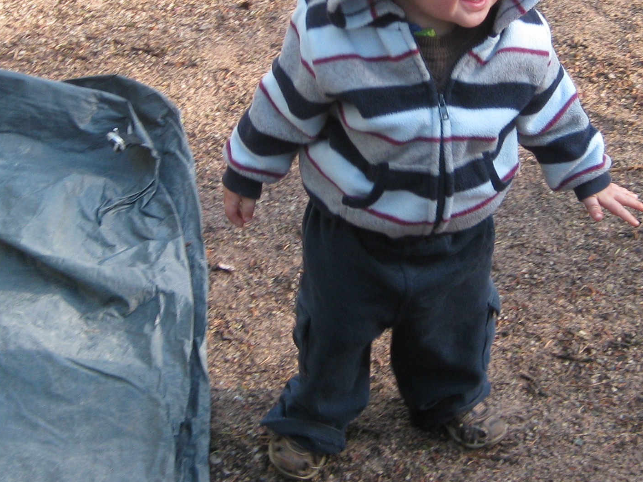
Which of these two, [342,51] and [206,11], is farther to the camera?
[206,11]

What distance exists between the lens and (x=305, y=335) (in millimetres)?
2137

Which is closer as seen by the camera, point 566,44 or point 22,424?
point 22,424

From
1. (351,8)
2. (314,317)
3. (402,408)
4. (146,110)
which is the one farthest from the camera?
(146,110)

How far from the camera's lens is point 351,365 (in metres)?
2.13

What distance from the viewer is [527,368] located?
2.53 metres

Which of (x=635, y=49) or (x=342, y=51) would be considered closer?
(x=342, y=51)

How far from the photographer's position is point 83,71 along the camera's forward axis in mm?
3618

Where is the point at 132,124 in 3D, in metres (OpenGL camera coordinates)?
(-0.49, 0.31, -2.94)

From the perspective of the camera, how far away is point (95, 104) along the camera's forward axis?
9.79 feet

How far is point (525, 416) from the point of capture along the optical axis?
95.0 inches

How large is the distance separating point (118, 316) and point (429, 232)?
37.2 inches

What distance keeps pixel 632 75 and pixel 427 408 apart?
1.61 metres

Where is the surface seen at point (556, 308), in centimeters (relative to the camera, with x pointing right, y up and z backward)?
(57, -16, -268)

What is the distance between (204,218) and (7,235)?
61 centimetres

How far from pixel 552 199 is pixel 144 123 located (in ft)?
3.73

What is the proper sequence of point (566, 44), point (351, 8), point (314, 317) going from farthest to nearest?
point (566, 44) → point (314, 317) → point (351, 8)

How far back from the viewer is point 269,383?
8.42 feet

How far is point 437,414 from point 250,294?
2.22ft

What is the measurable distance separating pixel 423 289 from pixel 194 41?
6.67 feet

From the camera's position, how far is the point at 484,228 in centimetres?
198

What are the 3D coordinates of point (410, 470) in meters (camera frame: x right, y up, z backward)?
(0.19, -0.47, -2.32)

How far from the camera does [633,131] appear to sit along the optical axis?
10.6 feet
